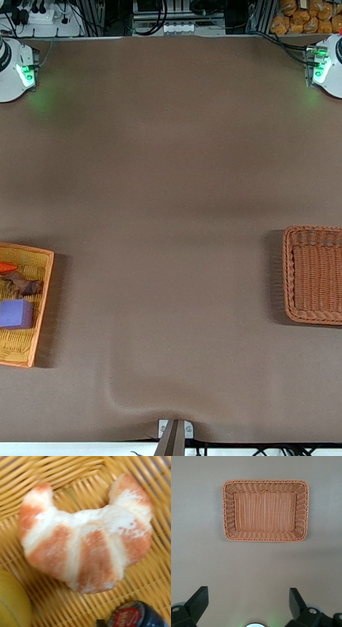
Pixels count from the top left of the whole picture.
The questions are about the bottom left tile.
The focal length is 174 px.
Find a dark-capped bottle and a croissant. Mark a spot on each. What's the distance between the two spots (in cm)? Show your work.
Dark-capped bottle: pixel (138, 624), depth ≈ 13.7 cm
Croissant: pixel (86, 542), depth ≈ 11.6 cm
Gap in the image plane ≈ 7.7 cm
Depth gap = 13.7 - 11.6 = 2.1 cm
Straight-line distance = sqrt(gap in the image plane^2 + depth gap^2) = sqrt(7.7^2 + 2.1^2) = 8.0 cm
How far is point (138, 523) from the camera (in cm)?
11.7
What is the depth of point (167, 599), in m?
0.172
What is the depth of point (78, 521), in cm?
12.2
